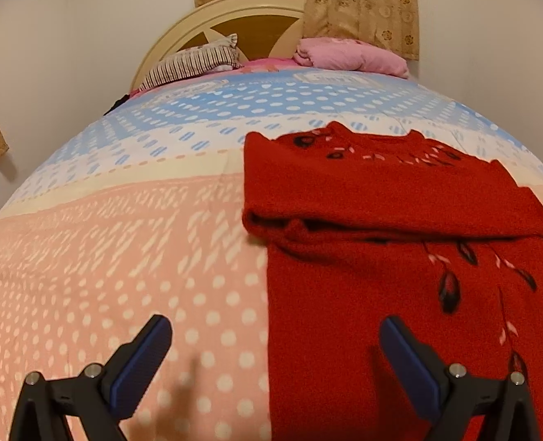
Which one is farther, camera-wise: the striped pillow seen at column 195, row 64 or the pink folded blanket seen at column 350, row 58?
I think the striped pillow.
Estimate how far from the lens the point at column 288, row 319 is.
Depth: 5.7 inches.
Between the bed cover seen at column 125, row 252 and the striped pillow seen at column 195, row 64, how far is it?
roughly 54.4 inches
Tell me how far into the scene the bed cover seen at column 125, row 252 sits, measured from the camera.
8.3 inches.
